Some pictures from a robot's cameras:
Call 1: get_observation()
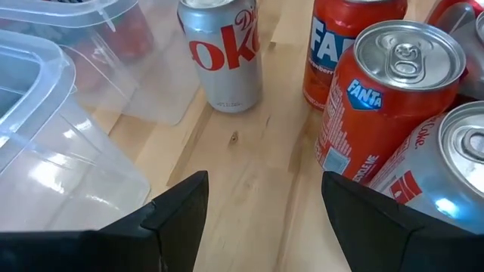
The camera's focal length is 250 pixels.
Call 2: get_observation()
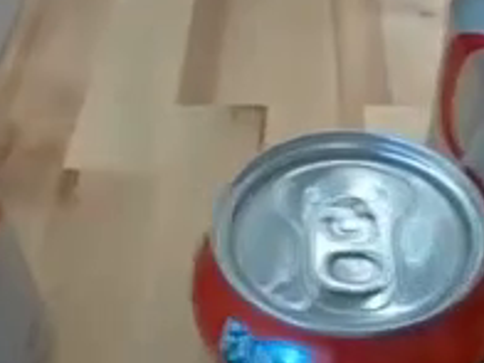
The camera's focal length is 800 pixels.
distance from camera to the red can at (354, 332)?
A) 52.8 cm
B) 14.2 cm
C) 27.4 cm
B) 14.2 cm

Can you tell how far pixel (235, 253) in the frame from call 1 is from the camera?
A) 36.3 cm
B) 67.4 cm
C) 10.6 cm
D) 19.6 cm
D) 19.6 cm

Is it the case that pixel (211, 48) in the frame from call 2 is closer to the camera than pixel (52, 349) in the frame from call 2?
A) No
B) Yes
A) No

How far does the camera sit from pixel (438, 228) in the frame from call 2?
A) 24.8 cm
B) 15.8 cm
B) 15.8 cm

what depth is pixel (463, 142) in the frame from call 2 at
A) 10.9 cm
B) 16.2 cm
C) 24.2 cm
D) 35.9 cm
C) 24.2 cm

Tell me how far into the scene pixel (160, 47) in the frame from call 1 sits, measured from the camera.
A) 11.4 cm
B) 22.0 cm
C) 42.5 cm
B) 22.0 cm

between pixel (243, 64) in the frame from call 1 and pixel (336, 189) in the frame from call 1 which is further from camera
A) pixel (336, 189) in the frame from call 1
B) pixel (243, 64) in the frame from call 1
B) pixel (243, 64) in the frame from call 1

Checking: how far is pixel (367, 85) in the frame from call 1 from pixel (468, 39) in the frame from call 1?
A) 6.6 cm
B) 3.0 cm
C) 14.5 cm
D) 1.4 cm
A) 6.6 cm

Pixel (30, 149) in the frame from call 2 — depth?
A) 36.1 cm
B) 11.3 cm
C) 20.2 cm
A) 36.1 cm

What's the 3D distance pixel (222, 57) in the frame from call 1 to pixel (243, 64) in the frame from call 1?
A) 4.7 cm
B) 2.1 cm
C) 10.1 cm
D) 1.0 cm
B) 2.1 cm

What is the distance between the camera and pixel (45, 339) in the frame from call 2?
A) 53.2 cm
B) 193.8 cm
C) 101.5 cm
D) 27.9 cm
D) 27.9 cm

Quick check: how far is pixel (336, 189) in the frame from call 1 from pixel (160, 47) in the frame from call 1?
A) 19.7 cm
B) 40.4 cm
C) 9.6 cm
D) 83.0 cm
A) 19.7 cm

